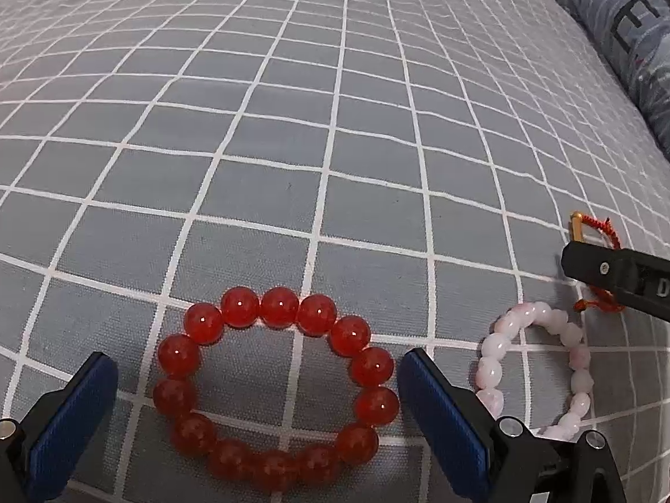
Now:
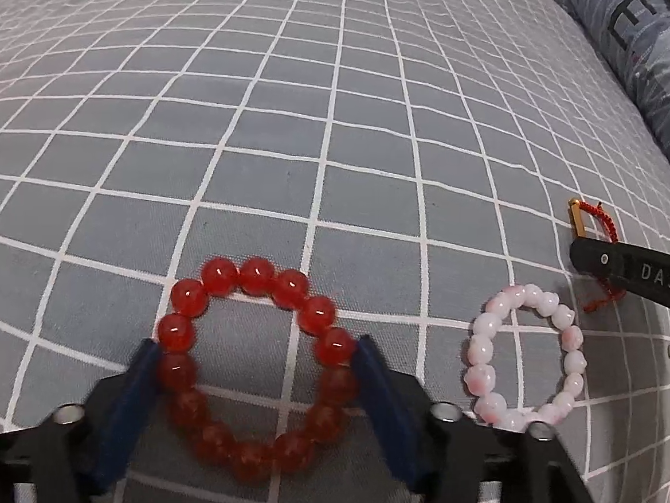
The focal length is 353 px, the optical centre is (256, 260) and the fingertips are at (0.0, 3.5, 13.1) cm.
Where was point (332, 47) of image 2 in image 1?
[334, 50]
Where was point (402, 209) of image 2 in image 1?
[407, 222]
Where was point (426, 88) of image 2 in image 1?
[431, 93]
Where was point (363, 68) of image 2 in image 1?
[367, 71]
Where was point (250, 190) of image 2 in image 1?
[248, 202]
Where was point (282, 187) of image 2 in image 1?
[282, 199]
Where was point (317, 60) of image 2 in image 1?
[319, 63]
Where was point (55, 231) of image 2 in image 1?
[46, 245]
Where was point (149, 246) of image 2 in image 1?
[142, 262]
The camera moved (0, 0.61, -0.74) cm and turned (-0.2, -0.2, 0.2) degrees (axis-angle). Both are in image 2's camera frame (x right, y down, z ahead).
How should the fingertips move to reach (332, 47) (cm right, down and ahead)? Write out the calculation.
In image 1: (334, 50)
Lens distortion: too large to triangulate
Estimated depth ≈ 23.3 cm
Right of the camera ≈ 5.9 cm
Down from the camera ≈ -16.4 cm
From the fingertips = (right, down, depth) − fingertips = (5.9, -16.4, 23.3) − (0.0, 3.5, 13.1) = (5.9, -19.9, 10.2) cm
Would closing now pinch that exact spot? no
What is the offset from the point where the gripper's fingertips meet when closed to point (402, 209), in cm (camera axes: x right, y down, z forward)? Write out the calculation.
In image 1: (407, 222)
Lens distortion: too large to triangulate
Estimated depth ≈ 15.0 cm
Right of the camera ≈ 6.7 cm
Down from the camera ≈ -2.3 cm
From the fingertips = (right, down, depth) − fingertips = (6.7, -2.3, 15.0) − (0.0, 3.5, 13.1) = (6.7, -5.8, 1.9) cm
Would closing now pinch that exact spot? no
